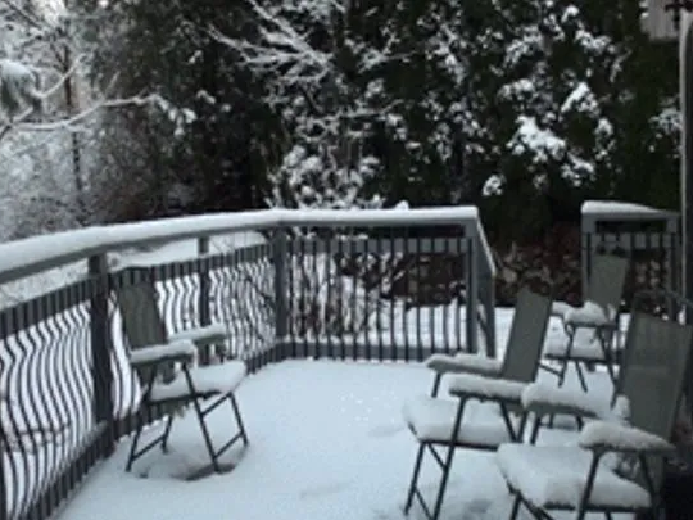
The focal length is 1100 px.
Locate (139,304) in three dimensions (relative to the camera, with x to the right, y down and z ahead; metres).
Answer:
(-0.87, 0.19, 4.68)

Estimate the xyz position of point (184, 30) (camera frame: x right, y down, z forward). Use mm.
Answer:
(-2070, -2932, 14122)

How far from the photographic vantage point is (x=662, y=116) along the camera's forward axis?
12.0 m

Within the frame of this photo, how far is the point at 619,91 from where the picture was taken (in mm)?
12405

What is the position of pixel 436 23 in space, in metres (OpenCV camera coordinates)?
(1.09, -2.85, 13.23)

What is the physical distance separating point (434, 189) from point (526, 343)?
9104mm

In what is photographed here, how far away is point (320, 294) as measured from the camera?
744 cm

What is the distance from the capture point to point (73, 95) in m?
15.9

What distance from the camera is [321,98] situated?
1332cm

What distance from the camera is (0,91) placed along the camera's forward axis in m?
7.75

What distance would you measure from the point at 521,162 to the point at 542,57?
133cm

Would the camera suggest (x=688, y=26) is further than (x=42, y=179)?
No

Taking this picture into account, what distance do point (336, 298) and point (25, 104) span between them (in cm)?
270

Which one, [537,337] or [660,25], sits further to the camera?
[660,25]

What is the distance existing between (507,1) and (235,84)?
3607mm

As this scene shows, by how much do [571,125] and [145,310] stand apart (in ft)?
28.9

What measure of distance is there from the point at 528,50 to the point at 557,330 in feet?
17.6

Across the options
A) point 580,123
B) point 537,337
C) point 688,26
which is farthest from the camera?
point 580,123

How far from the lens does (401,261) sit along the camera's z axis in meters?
10.5

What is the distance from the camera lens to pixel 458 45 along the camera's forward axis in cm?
1313

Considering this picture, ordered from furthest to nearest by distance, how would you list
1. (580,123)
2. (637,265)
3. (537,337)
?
1. (580,123)
2. (637,265)
3. (537,337)

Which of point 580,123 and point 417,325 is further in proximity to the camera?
point 580,123

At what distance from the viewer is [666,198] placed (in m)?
12.0
